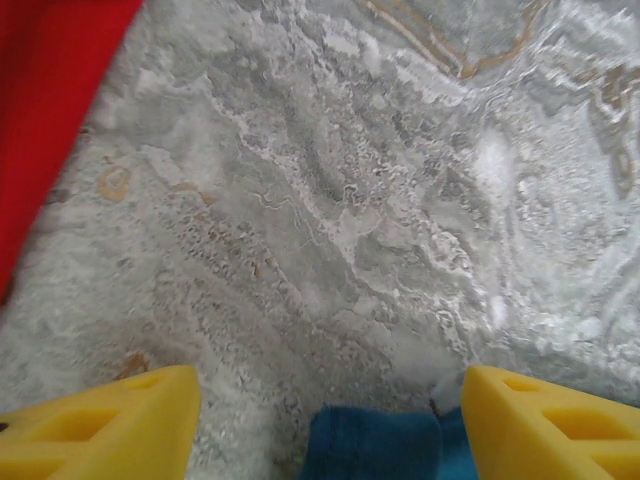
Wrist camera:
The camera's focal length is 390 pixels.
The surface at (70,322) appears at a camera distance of 9.3cm.
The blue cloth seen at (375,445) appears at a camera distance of 9.0cm.
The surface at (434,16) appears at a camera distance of 12.0cm.
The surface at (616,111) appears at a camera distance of 14.1cm.
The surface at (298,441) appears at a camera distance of 10.9cm.
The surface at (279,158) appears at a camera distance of 10.7cm.
